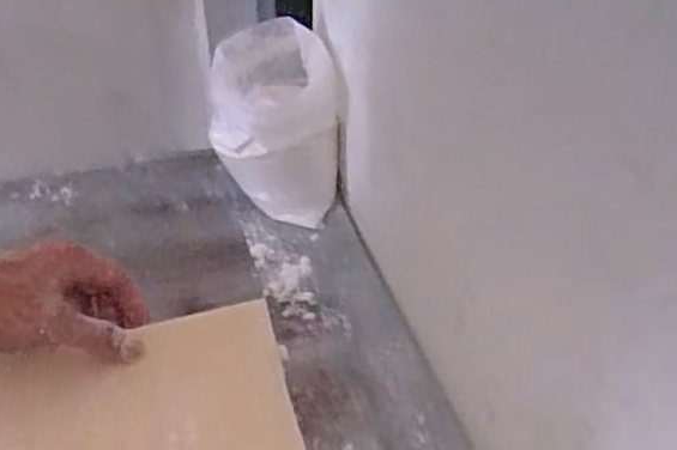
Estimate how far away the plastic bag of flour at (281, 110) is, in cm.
67.7
